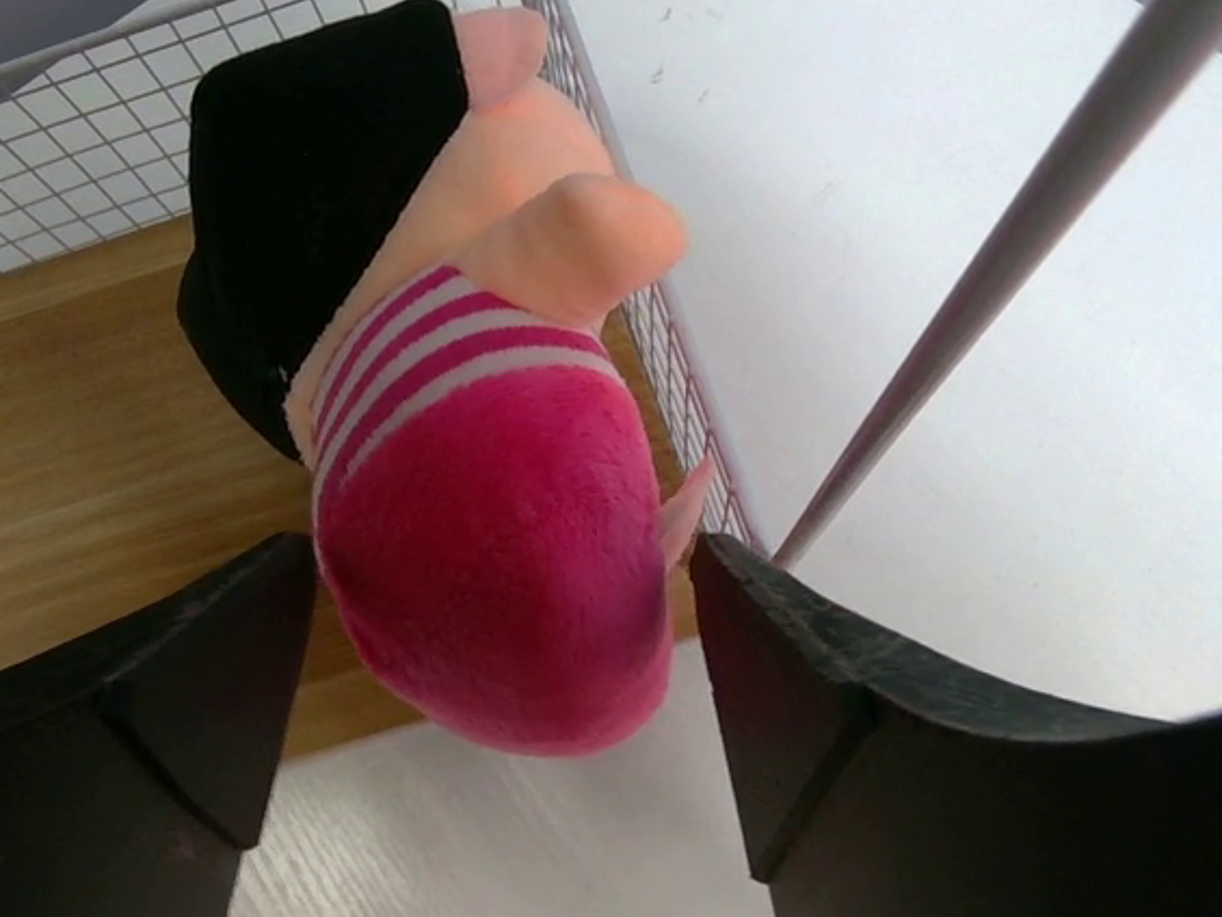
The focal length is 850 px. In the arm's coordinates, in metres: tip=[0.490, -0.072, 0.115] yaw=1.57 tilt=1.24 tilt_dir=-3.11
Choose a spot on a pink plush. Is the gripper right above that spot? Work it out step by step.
Pink plush: at (498, 543)
Spot straight below the gripper: (502, 534)
Error right in the picture ~ 0.003 m
Error up in the picture ~ -0.008 m
Picture right, in the arm's axes = (cos(yaw), sin(yaw)) = (cos(1.57), sin(1.57)) = (0.001, 1.000)
Picture up, in the arm's axes = (-sin(yaw), cos(yaw)) = (-1.000, 0.001)
Move = error right * picture right + error up * picture up = 0.003 * (0.001, 1.000) + (-0.008) * (-1.000, 0.001) = (0.008, 0.003) m
Target = tip + move = (0.490, -0.072) + (0.008, 0.003) = (0.498, -0.069) m
Length of the move = sqrt(0.008**2 + 0.003**2) = 0.009 m
Lined up (within 0.02 m)? 0.009 < 0.02, so yes
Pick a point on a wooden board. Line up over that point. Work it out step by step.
Wooden board: at (46, 468)
Spot straight below the gripper: (502, 534)
Error right in the picture ~ -0.158 m
Error up in the picture ~ 0.048 m
Picture right, in the arm's axes = (cos(yaw), sin(yaw)) = (cos(1.57), sin(1.57)) = (0.001, 1.000)
Picture up, in the arm's axes = (-sin(yaw), cos(yaw)) = (-1.000, 0.001)
Move = error right * picture right + error up * picture up = -0.158 * (0.001, 1.000) + 0.048 * (-1.000, 0.001) = (-0.048, -0.158) m
Target = tip + move = (0.490, -0.072) + (-0.048, -0.158) = (0.442, -0.230) m
Length of the move = sqrt((-0.048)**2 + (-0.158)**2) = 0.165 m
Already lined up (within 0.02 m)? 0.165 >= 0.02, so no
